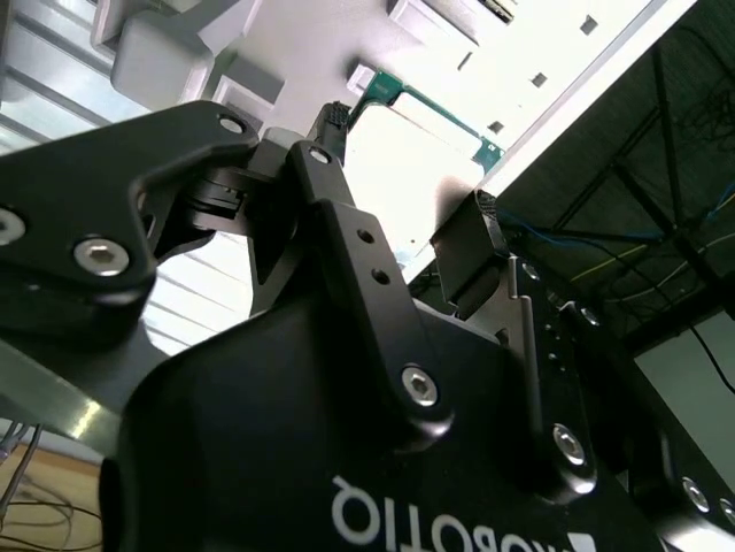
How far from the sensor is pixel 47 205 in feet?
0.212

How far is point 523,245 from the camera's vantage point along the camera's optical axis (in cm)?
139.1

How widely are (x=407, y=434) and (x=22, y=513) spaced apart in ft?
4.430

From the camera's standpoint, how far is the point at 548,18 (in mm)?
278

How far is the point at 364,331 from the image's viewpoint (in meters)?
0.073

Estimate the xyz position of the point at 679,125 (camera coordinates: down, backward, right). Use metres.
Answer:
(-0.382, -1.158, 0.809)

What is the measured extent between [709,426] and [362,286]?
4.307 ft

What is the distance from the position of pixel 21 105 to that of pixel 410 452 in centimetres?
36.7

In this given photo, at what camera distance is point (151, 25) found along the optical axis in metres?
0.153

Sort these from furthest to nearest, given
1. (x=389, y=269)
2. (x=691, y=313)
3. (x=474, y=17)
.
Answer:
(x=691, y=313) → (x=474, y=17) → (x=389, y=269)

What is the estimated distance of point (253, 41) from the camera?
0.281 meters

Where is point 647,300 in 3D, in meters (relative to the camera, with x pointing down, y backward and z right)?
(0.090, -1.542, 0.964)

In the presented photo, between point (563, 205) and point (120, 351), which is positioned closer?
point (120, 351)

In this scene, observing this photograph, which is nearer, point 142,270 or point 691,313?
point 142,270

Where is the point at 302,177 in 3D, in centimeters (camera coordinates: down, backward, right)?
(-2.2, -10.3, -1.4)

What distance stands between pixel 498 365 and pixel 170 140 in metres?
0.081

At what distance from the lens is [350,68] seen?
0.956ft

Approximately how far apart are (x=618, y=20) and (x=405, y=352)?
30.3 cm

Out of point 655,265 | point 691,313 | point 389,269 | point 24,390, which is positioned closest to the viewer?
point 24,390

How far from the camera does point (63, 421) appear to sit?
0.062 m

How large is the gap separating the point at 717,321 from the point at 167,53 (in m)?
1.316

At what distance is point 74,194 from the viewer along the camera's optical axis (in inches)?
2.70

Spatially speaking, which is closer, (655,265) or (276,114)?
(276,114)
